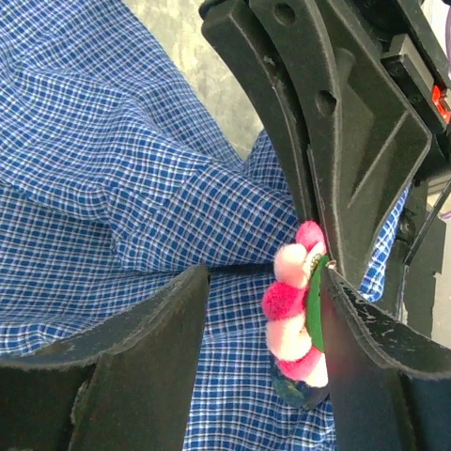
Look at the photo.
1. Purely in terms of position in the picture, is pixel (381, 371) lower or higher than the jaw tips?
Pixel (381, 371) is lower in the picture.
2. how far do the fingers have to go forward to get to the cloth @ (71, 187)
Projected onto the approach axis, the distance from the fingertips to the cloth @ (71, 187) comes to 0.083 m.
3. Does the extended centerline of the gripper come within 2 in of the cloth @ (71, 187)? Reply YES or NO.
NO
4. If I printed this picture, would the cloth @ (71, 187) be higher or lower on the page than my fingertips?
The cloth @ (71, 187) is higher in the picture.
